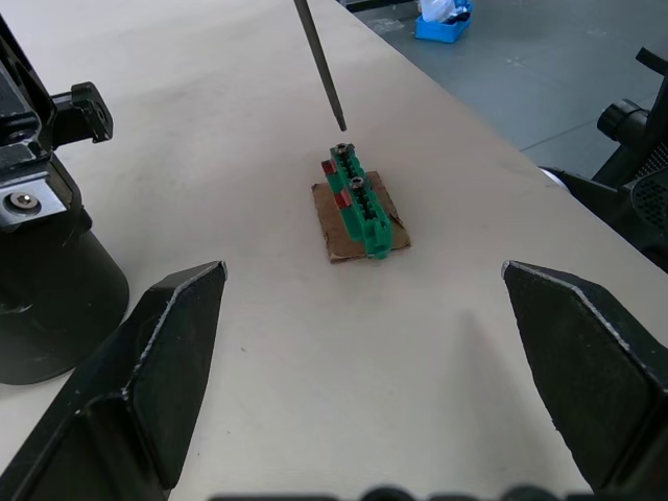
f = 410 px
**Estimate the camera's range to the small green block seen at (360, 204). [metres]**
approximately 0.138 m

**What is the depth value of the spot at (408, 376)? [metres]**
approximately 0.110 m

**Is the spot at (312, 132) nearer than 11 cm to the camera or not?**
nope

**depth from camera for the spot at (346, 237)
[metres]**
approximately 0.142 m

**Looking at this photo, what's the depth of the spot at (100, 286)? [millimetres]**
approximately 121 mm

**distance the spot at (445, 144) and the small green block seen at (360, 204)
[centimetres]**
approximately 6.0 cm

